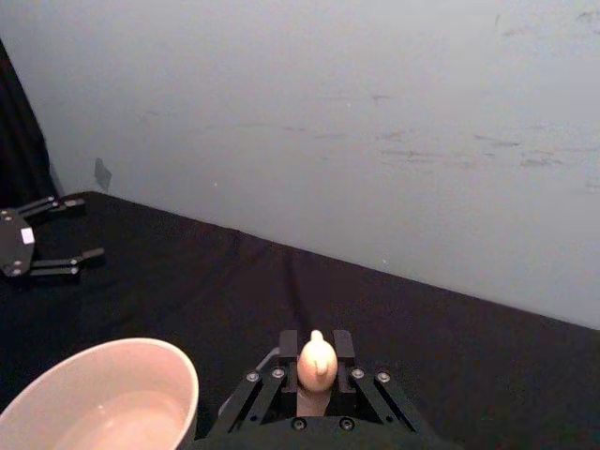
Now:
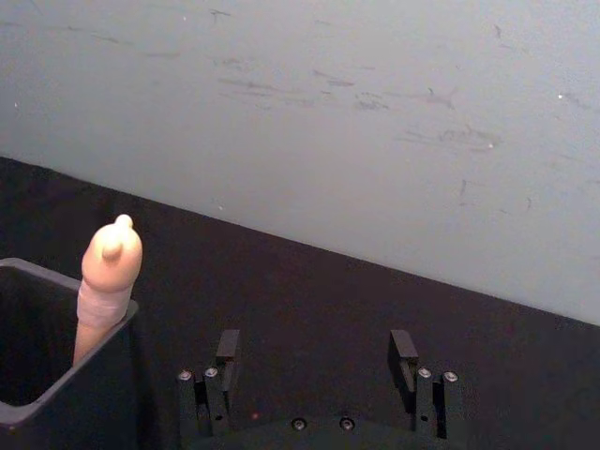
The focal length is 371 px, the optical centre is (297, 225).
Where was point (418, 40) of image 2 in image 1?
[596, 95]
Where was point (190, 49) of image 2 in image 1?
[355, 128]
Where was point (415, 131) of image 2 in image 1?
[597, 184]
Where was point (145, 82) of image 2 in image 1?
[316, 158]
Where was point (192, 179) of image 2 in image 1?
[357, 236]
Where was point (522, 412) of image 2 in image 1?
out of view
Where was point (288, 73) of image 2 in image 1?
[448, 140]
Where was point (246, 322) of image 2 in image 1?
[425, 379]
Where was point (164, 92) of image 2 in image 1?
[332, 165]
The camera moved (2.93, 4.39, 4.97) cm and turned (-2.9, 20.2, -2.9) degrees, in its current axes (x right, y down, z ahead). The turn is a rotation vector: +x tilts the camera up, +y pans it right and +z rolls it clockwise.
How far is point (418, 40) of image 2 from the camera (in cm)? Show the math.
Same point in image 1: (596, 95)
Lens distortion: small
With the camera's turn undone = (596, 95) rotated by (2.9, -20.2, 2.9) degrees = (430, 109)
Disparity in y = 109 - 40 = 69 px
Pixels from centre = 109 - 225 = -116 px
Depth = (focal length * move down - pixels from centre * move ahead) / disparity = (371 * 4.39 - (-116) * 4.97) / 69 = (1628.69 - (-576.52)) / 69 = 2205.21 / 69 = 32.0 cm
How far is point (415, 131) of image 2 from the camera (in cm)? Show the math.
Same point in image 1: (597, 184)
Lens distortion: small
With the camera's turn undone = (597, 184) rotated by (2.9, -20.2, 2.9) degrees = (426, 183)
Disparity in y = 183 - 131 = 52 px
Pixels from centre = 183 - 225 = -42 px
Depth = (focal length * move down - pixels from centre * move ahead) / disparity = (371 * 4.39 - (-42) * 4.97) / 52 = (1628.69 - (-208.74)) / 52 = 1837.43 / 52 = 35.3 cm
